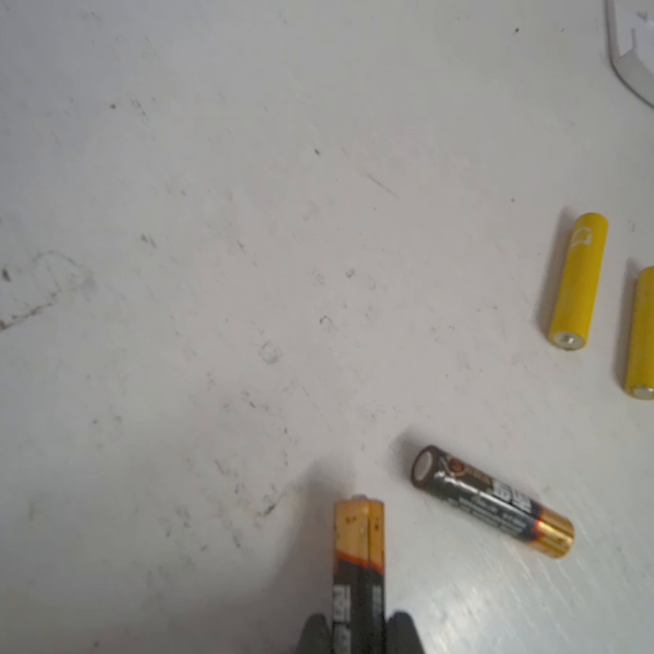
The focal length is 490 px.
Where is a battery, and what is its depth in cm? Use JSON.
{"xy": [442, 475], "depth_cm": 11.0}
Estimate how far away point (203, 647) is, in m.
0.090
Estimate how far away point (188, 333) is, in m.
0.103
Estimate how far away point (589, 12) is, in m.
0.206
